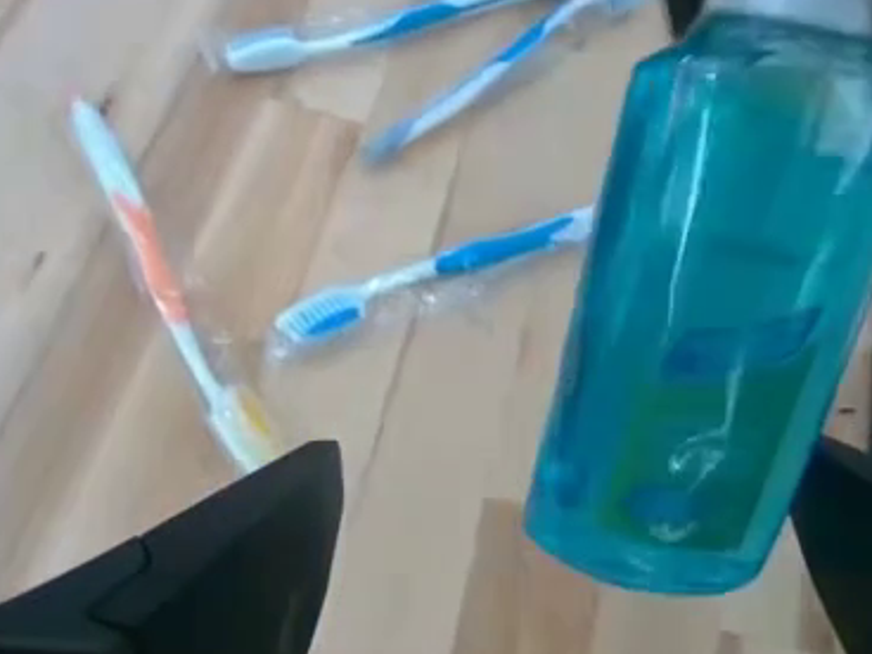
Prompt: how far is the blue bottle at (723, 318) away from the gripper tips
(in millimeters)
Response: That's about 35 mm.

